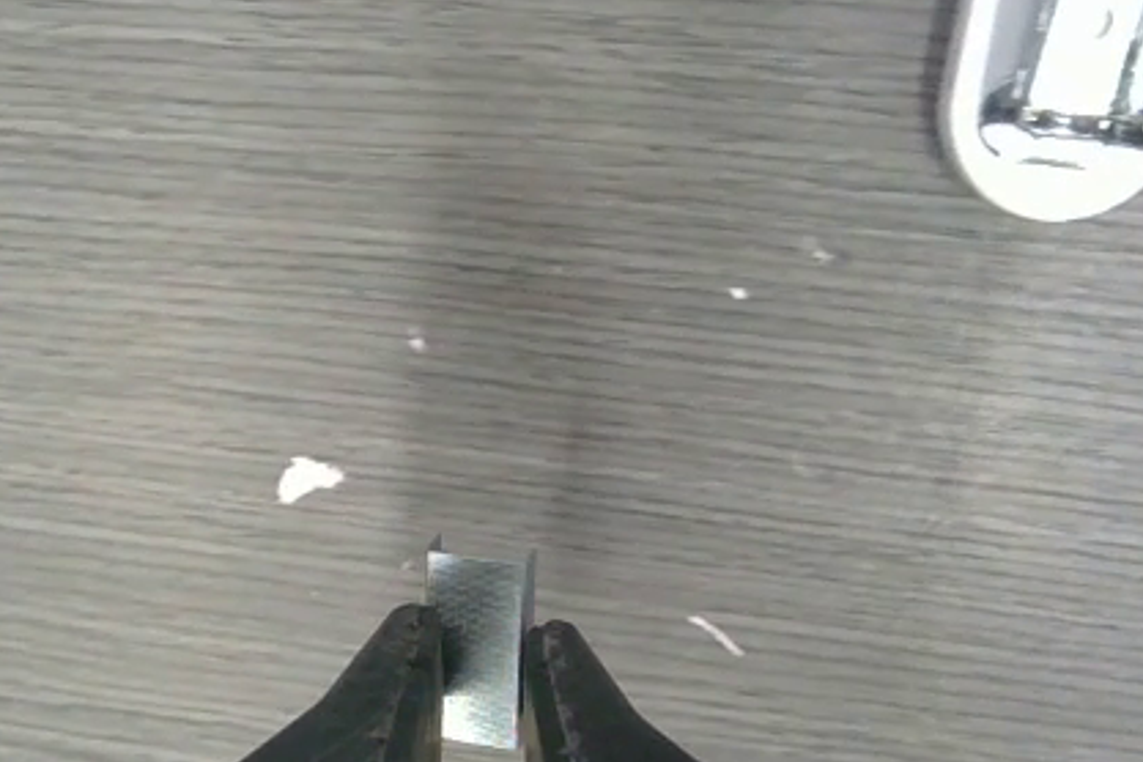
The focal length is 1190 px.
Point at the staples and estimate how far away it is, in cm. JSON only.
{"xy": [481, 598], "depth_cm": 14.3}
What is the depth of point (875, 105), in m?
0.15
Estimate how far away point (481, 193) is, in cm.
15.9
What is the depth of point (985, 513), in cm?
16.5
